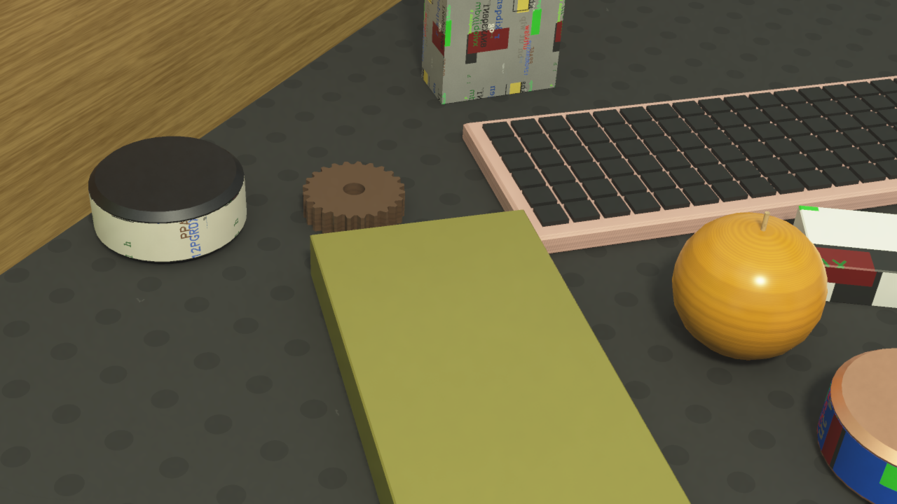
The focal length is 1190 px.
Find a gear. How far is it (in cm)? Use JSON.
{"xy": [352, 198], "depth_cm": 68.0}
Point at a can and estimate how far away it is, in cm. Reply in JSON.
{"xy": [167, 199], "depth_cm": 63.7}
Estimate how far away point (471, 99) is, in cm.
80.9
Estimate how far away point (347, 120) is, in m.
0.781
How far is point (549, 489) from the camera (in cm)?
49.5
